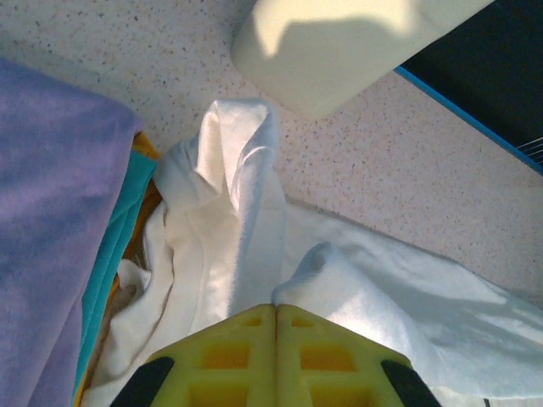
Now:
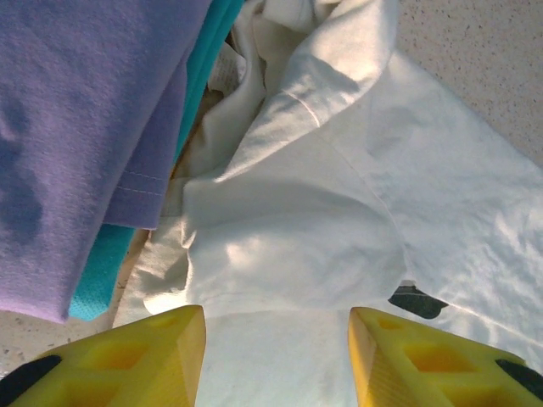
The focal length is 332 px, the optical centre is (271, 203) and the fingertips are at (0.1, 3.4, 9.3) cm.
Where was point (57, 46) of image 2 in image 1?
out of view
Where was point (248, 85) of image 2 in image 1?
[153, 288]
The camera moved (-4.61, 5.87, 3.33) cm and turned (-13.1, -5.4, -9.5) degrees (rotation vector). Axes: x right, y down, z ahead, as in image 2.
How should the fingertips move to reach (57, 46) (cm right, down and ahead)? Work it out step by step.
Same point in image 1: out of view, so can't triangulate
Estimated depth ≈ 9.7 cm
Right of the camera ≈ -6.4 cm
Down from the camera ≈ -4.7 cm
Offset = (right, down, depth) - fingertips = (-6.4, -4.7, 9.7) - (0.1, 3.4, 9.3) = (-6.5, -8.1, 0.4) cm
Is that point where the fingertips would close? no
